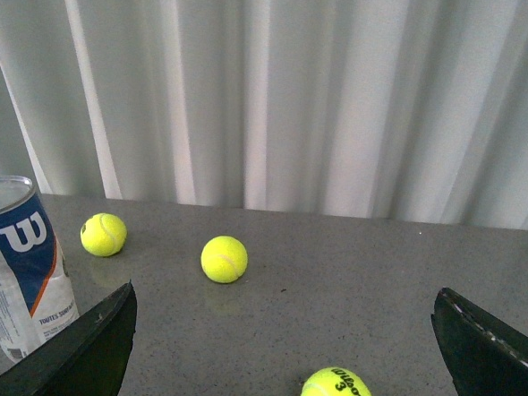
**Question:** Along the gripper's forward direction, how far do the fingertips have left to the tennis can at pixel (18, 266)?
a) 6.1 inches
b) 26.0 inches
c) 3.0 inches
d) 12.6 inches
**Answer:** a) 6.1 inches

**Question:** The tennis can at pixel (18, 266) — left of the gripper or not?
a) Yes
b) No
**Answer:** a) Yes

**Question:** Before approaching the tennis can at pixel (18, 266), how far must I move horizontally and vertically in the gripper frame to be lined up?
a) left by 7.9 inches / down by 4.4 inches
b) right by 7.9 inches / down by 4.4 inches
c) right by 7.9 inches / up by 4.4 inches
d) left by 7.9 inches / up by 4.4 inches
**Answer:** a) left by 7.9 inches / down by 4.4 inches

